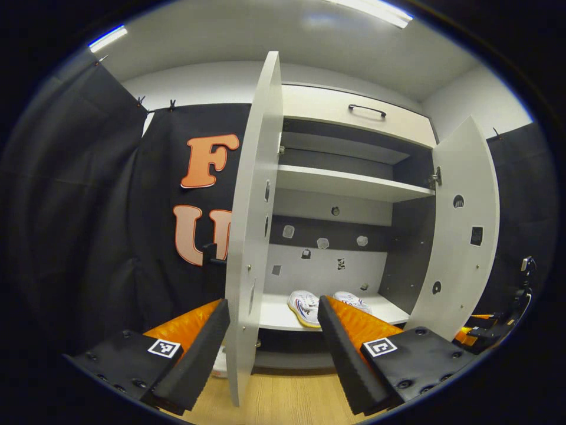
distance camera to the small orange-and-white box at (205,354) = Can't see any small orange-and-white box
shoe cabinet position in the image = (356,112)
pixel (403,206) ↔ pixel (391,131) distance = 33 cm
